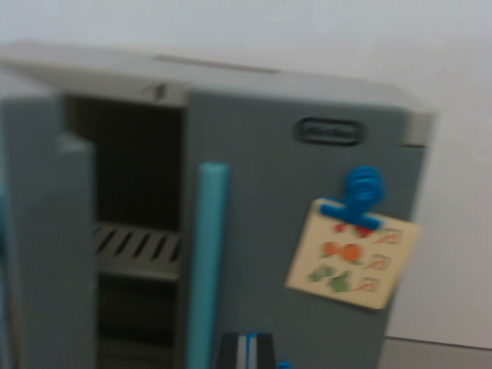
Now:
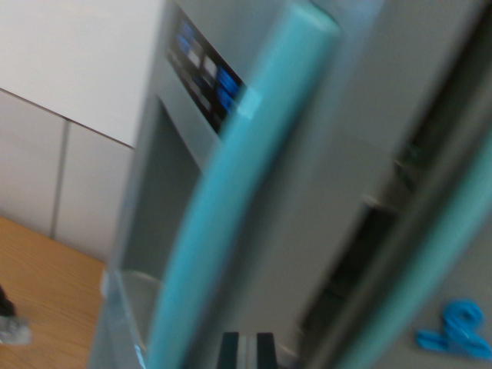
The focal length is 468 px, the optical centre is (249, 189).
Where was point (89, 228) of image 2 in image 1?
out of view
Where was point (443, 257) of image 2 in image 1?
[203, 307]
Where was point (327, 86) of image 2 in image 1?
[3, 226]
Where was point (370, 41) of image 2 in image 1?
[12, 195]
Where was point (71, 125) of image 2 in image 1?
out of view
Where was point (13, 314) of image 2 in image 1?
out of view
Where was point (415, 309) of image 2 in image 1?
[206, 354]
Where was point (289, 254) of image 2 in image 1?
[41, 344]
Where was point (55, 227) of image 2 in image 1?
out of view
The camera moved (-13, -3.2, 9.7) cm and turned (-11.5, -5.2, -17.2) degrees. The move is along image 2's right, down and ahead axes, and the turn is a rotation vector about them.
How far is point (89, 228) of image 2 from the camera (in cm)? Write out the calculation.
Match in image 1: out of view, so can't triangulate
Estimated depth ≈ 69.9 cm
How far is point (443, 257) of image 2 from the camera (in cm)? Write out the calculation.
Match in image 1: (203, 307)
Lens distortion: small
With the camera's turn undone = (203, 307) rotated by (11.5, 5.2, 17.2) degrees = (228, 200)
Parallax in x = 228 − 443 = -215 px
Pixels from centre = 228 − 249 = -21 px
Depth = (focal length × move right − pixels from centre × move ahead) / parallax = (468 × (-13) − (-21) × 9.7) / (-215) = (-6084 − (-203.7)) / (-215) = -5880.3 / (-215) = 27.4 cm
